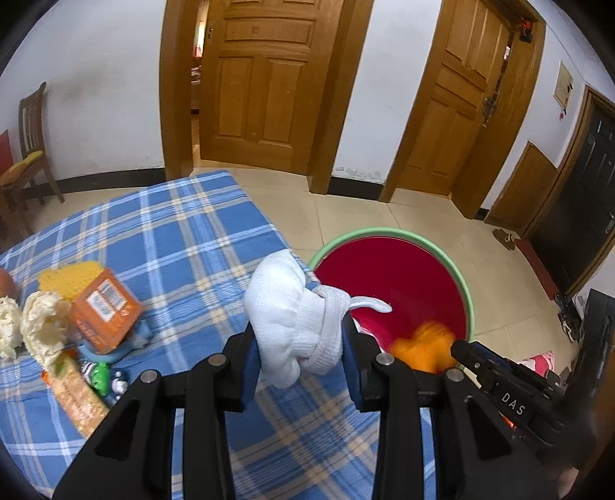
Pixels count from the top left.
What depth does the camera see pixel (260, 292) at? About 4.0 inches.
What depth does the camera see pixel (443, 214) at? About 61.8 inches.
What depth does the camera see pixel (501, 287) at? About 44.7 inches.
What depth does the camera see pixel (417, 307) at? About 14.8 inches.
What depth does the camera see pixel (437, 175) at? About 64.5 inches.
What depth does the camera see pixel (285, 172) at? About 59.7 inches.
